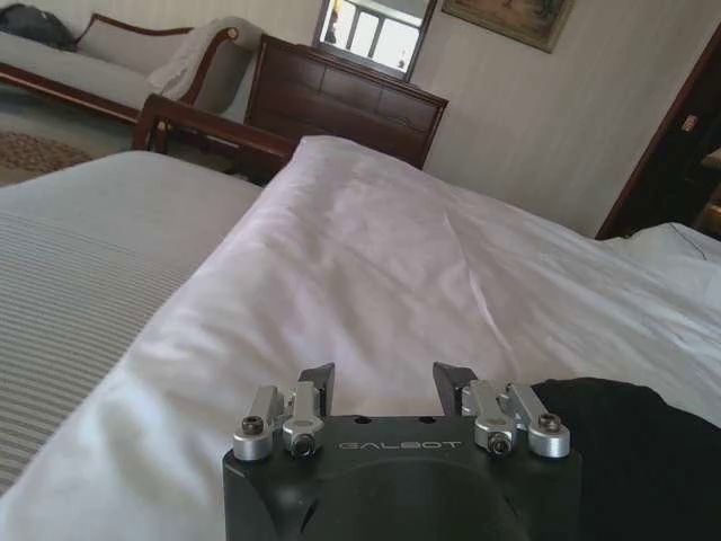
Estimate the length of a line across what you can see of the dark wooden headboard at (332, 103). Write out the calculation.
Physical size: about 112.3 cm
Endpoints: (255, 78), (432, 137)
Apparent size = sqrt((432 - 255)^2 + (137 - 78)^2) = 187 px
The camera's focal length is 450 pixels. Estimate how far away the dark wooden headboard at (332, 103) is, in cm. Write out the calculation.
Distance from the camera = focal length * physical size / apparent size = 450 * 112.3 / 187 = 270.2 cm
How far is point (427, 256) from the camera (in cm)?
63.5
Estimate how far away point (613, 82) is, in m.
3.045
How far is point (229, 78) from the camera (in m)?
2.627
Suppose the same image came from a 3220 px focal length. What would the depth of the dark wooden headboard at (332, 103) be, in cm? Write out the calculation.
Distance from the camera = focal length * physical size / apparent size = 3220 * 112.3 / 187 = 1933.7 cm
